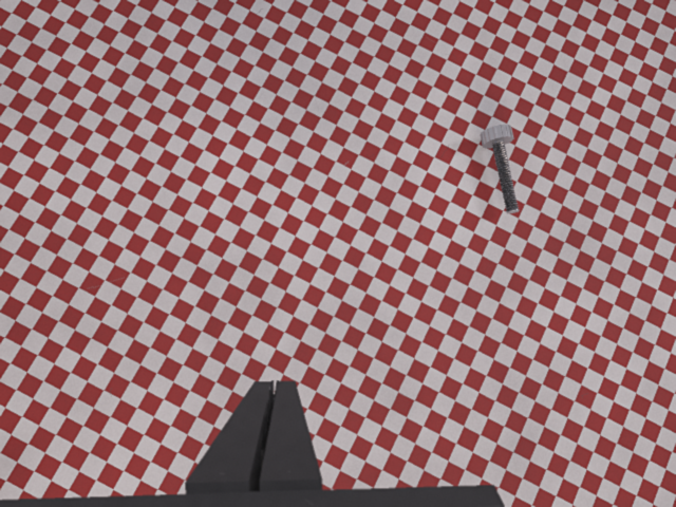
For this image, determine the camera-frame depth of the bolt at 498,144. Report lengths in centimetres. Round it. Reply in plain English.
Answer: From the lens, the bolt at 498,144 is about 22 cm away.
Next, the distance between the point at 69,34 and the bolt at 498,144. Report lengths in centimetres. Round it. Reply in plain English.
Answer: Taking depth into account, the point at 69,34 and the bolt at 498,144 are 21 cm apart.
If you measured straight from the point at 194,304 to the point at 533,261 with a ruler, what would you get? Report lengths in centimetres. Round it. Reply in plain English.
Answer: A straight line from the point at 194,304 to the point at 533,261 would be 16 cm long.
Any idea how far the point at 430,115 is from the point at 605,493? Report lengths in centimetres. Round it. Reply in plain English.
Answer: The distance of the point at 430,115 from the point at 605,493 is about 19 cm.
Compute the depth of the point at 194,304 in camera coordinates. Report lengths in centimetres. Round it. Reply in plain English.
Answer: The range from the camera to the point at 194,304 is 21 cm.
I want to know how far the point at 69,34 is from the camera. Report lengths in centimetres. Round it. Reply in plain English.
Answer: The z-distance from the camera to the point at 69,34 is 23 cm.
